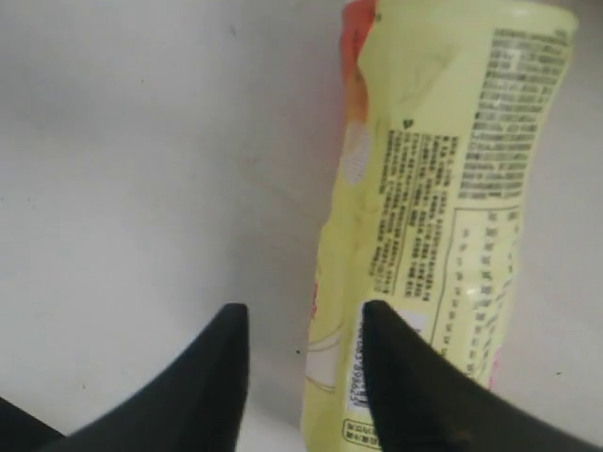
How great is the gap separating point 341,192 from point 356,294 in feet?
0.107

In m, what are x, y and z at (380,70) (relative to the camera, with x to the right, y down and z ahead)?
(0.022, -0.038, 0.129)

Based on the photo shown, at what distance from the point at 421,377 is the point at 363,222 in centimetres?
6.4

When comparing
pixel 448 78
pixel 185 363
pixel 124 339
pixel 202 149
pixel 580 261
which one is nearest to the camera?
pixel 185 363

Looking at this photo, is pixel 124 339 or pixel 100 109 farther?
pixel 124 339

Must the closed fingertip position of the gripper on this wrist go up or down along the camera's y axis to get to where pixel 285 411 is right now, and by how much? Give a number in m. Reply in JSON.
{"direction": "down", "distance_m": 0.069}

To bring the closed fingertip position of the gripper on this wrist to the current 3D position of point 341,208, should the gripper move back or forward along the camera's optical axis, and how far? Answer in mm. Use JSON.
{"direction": "forward", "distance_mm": 29}

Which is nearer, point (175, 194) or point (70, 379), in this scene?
point (175, 194)

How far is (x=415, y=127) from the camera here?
0.128 m

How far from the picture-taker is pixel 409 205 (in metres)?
0.133

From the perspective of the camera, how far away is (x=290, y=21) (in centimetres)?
19.1

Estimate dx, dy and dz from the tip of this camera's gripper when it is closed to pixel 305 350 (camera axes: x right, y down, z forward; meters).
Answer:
(0.001, 0.035, 0.104)

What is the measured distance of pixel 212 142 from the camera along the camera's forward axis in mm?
211

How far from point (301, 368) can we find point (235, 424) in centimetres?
12.9

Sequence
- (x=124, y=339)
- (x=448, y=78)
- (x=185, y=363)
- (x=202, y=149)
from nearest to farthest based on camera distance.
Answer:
1. (x=185, y=363)
2. (x=448, y=78)
3. (x=202, y=149)
4. (x=124, y=339)

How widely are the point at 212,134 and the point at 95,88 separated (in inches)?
2.43

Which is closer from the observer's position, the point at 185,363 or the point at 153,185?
the point at 185,363

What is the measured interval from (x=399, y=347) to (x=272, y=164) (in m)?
0.127

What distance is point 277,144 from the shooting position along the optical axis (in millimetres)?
204

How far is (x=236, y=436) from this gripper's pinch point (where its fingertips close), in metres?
0.028

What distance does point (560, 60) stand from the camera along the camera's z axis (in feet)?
0.416

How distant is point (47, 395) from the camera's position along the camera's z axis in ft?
0.895

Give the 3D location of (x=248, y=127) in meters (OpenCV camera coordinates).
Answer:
(-0.023, -0.036, 0.205)

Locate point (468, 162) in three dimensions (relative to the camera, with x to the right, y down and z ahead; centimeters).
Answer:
(4.6, -1.3, 12.8)

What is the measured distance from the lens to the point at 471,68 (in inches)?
4.70

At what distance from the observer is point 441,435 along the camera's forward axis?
0.064m

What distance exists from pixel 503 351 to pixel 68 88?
0.757 feet
